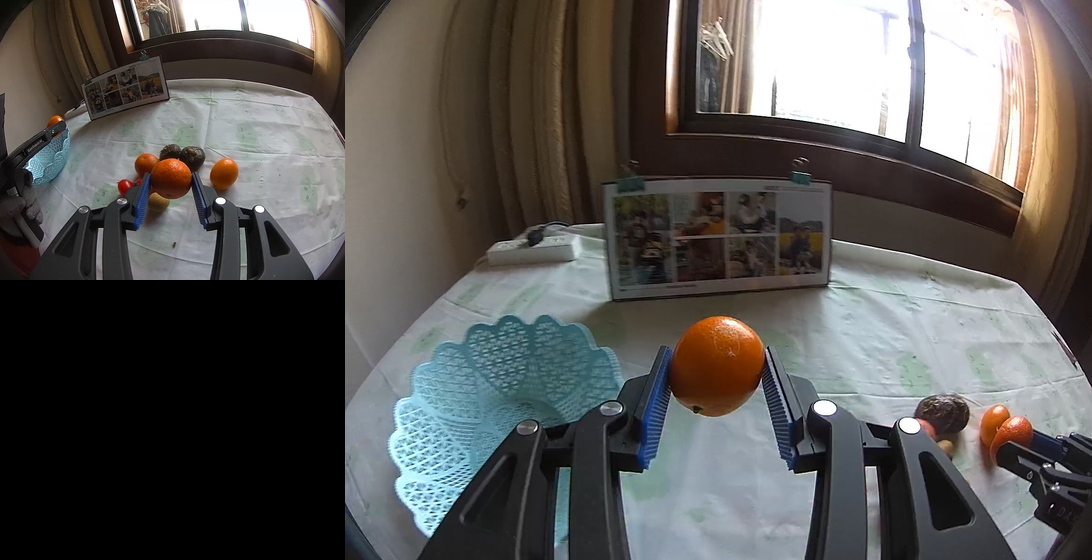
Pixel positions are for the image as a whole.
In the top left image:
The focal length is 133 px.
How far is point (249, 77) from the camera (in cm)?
55.1
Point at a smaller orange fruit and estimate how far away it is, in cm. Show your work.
Pixel: (146, 164)
Edges: (137, 174), (152, 154)
Span in pixels = √((152 - 137)² + (174 - 154)²) = 25 px
Physical span ≈ 3.7 cm
Depth = focal length · physical span / span in pixels = 133 · 3.7 / 25 = 19.7 cm
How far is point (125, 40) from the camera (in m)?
0.62
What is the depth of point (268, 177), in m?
0.15
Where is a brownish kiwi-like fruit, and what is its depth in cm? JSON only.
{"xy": [158, 203], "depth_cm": 14.8}
